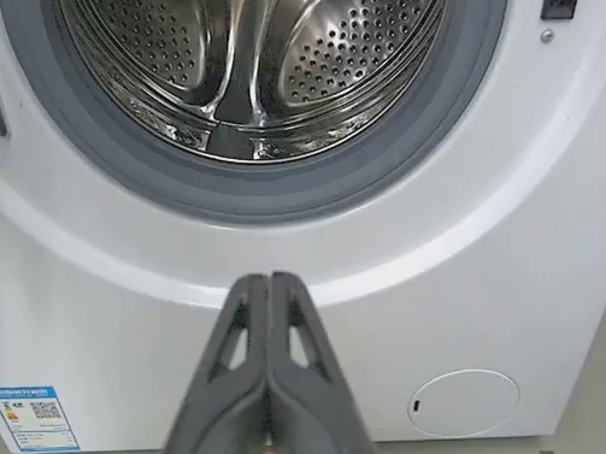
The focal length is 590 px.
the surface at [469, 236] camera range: 486 millimetres
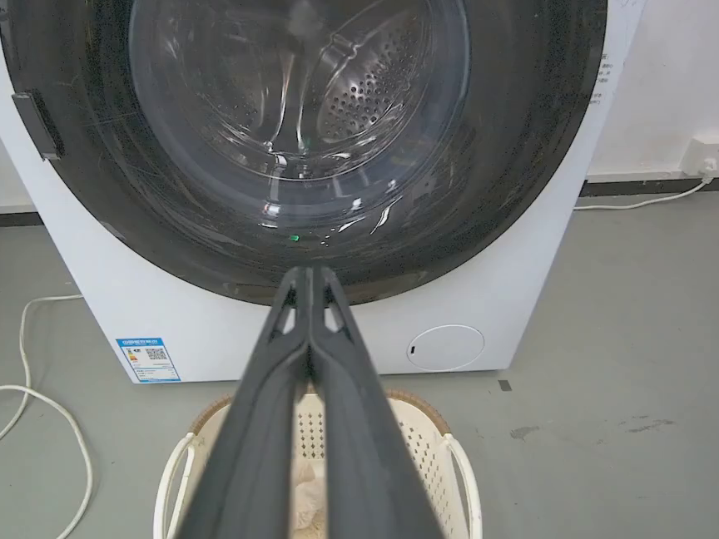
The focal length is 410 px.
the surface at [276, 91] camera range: 401 millimetres
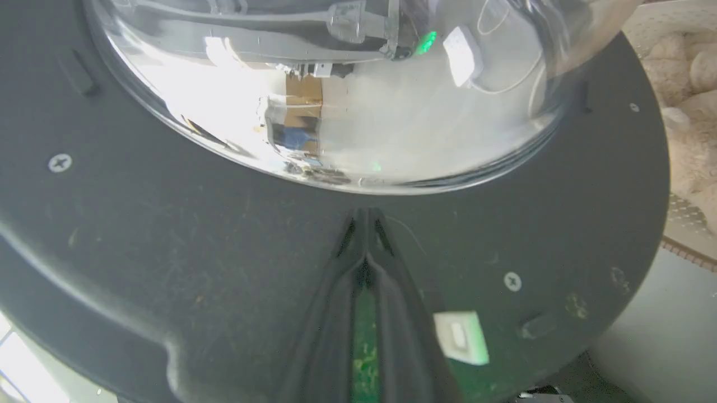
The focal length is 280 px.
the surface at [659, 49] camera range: 314 millimetres
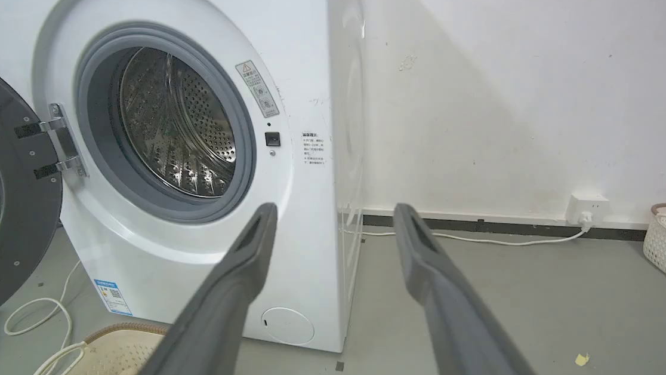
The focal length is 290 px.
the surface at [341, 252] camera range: 502 millimetres
